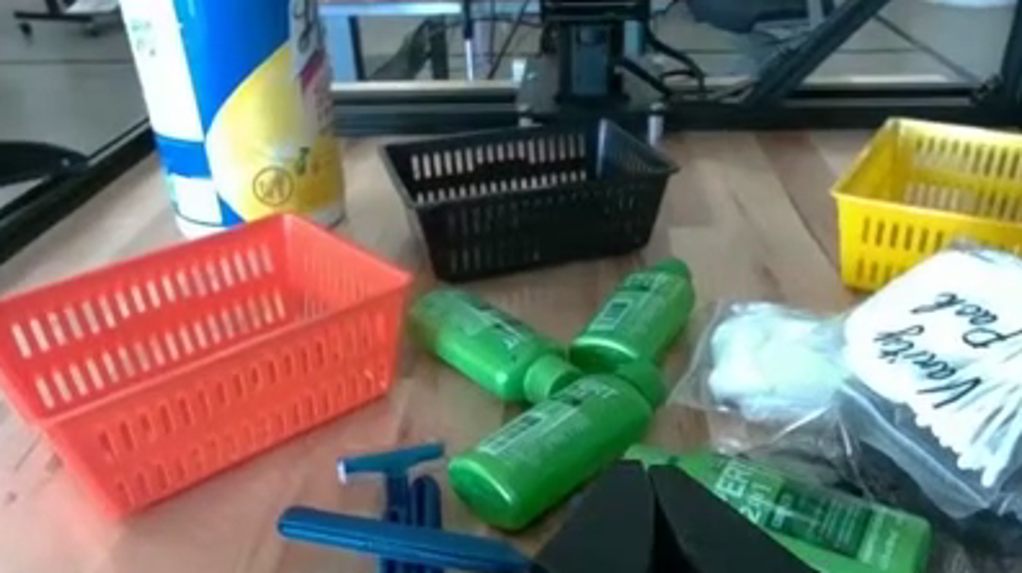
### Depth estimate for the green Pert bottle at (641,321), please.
about 38 cm

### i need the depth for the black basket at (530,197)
about 46 cm

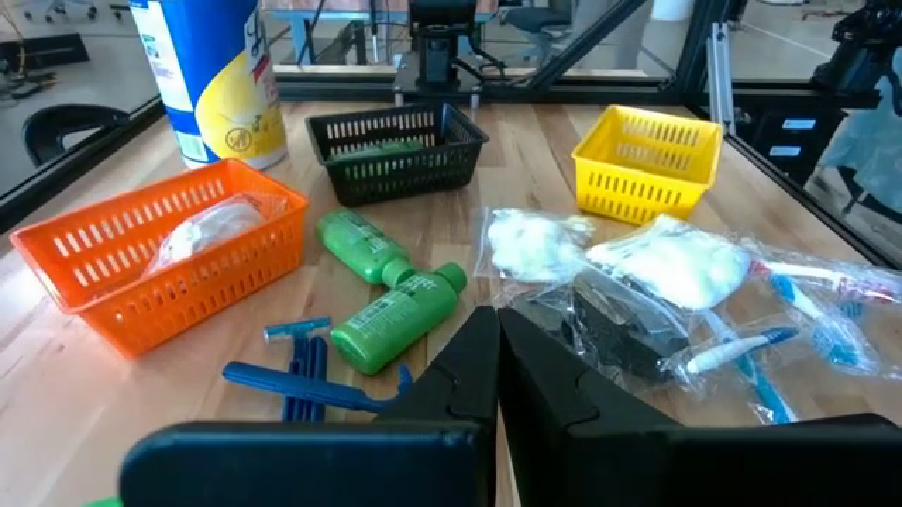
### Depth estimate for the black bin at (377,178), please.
about 42 cm

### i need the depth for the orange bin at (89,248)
about 32 cm

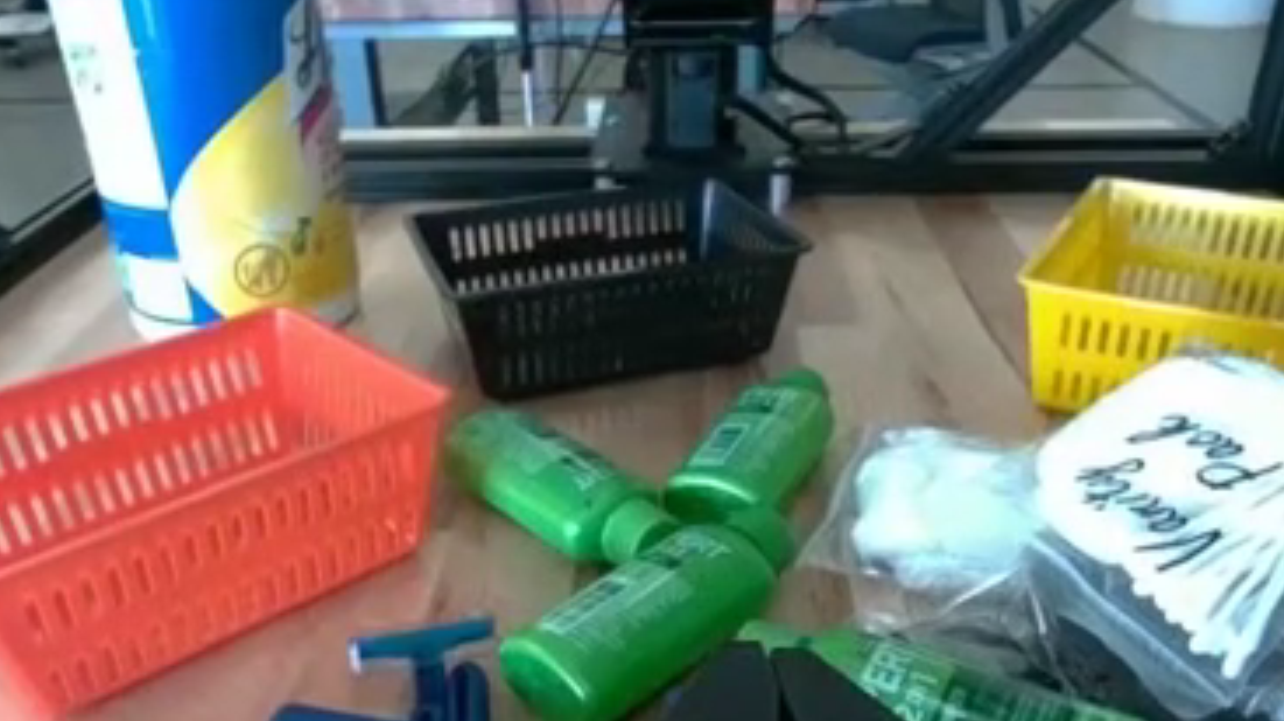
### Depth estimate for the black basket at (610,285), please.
about 46 cm

